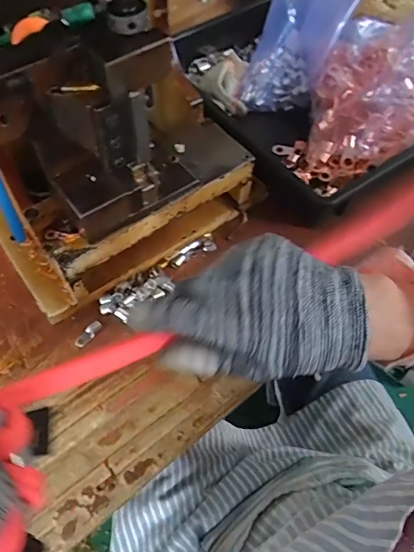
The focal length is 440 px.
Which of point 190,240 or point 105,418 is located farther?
point 190,240

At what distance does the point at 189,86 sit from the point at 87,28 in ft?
0.739

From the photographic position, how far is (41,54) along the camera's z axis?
1.040ft

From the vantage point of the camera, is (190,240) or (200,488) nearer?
(200,488)

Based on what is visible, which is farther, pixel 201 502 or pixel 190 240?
pixel 190 240

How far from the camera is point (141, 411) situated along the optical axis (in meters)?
0.419

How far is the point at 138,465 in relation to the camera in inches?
15.43

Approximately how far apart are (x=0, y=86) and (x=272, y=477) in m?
0.452

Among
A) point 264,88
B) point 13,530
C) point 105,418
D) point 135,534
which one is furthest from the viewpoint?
point 264,88

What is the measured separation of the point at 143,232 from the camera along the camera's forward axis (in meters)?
0.458

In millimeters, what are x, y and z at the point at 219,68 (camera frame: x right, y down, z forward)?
(17, -289, 636)

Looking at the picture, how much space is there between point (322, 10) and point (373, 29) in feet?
0.236

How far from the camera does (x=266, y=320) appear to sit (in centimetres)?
23.7

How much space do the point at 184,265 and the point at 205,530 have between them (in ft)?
0.939

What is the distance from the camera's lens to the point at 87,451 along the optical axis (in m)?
0.398

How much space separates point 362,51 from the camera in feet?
2.026

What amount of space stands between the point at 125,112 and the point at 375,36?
17.42 inches

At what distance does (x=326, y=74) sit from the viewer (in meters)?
0.611

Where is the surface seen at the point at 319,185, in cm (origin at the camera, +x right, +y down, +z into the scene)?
(14.2, -11.4, 57.6)

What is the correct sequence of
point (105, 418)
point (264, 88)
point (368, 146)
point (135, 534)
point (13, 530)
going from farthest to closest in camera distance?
1. point (264, 88)
2. point (368, 146)
3. point (135, 534)
4. point (105, 418)
5. point (13, 530)

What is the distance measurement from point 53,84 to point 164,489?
408 millimetres

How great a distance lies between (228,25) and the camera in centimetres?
72.2

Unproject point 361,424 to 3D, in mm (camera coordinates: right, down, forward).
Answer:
(202, 196, 583)
